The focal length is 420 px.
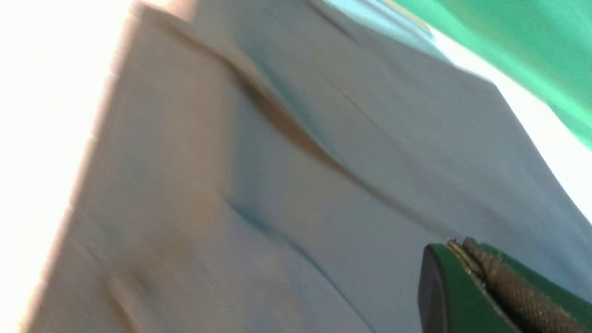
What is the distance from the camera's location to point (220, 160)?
0.260 metres

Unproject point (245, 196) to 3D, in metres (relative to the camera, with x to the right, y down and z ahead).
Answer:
(-0.033, 0.016, 0.264)

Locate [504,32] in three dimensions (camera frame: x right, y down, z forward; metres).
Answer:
(0.177, -0.120, 0.359)

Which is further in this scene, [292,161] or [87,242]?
[292,161]

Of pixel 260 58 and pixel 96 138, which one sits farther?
pixel 260 58

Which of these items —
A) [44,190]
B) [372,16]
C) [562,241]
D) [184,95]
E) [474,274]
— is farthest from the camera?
[562,241]

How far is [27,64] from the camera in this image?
0.221 meters

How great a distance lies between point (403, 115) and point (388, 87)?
2.6 centimetres

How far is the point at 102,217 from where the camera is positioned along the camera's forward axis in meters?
0.224

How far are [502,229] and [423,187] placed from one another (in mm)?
96

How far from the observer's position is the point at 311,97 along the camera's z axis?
299 mm

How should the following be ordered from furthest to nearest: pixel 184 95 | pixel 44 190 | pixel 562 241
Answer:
pixel 562 241 > pixel 184 95 > pixel 44 190

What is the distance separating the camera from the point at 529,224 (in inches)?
15.35

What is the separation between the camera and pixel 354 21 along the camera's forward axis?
32.9 cm

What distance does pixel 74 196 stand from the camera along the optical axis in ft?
0.721

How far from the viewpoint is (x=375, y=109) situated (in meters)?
0.324

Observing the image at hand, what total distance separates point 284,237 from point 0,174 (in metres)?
0.158

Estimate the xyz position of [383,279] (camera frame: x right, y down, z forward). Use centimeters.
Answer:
(6.2, 7.8, 30.3)

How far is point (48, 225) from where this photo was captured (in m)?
0.212

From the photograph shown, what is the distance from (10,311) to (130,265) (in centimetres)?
5.6

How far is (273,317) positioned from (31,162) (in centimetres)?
16.0

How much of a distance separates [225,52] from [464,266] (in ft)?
0.716

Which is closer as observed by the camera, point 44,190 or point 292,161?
point 44,190
